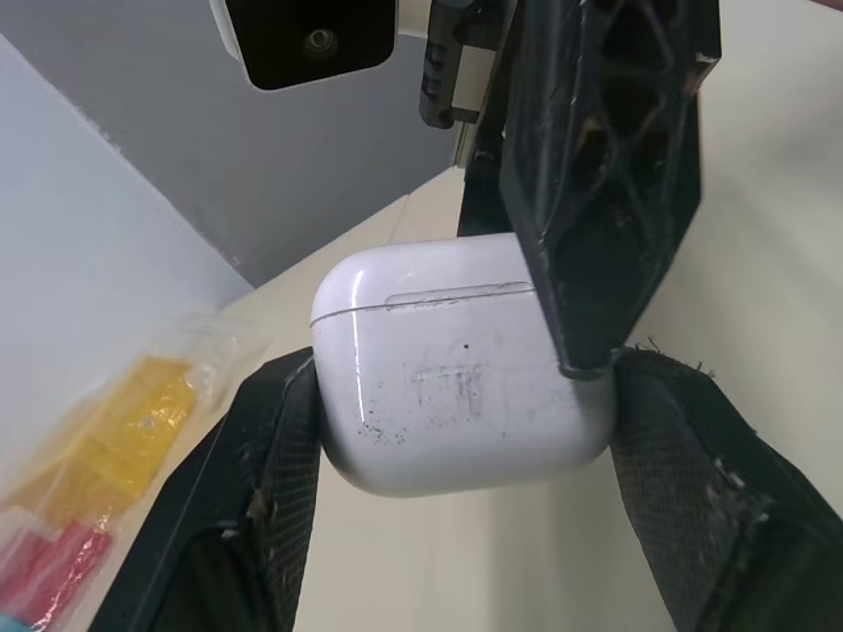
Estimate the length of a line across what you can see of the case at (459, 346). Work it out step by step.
Actual size ≈ 4.3 cm
Opposite edges: (447, 240), (477, 487)
Size in the image = √((477 - 447)² + (487 - 240)²) = 249 px
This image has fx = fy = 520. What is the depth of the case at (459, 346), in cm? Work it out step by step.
Depth = focal length × actual size / size in the image = 520 × 4.3 / 249 = 9.0 cm
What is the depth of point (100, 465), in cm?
46.1
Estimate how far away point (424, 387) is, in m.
0.082
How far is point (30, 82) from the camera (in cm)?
74.4
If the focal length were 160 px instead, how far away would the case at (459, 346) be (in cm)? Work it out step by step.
Depth = focal length × actual size / size in the image = 160 × 4.3 / 249 = 2.8 cm
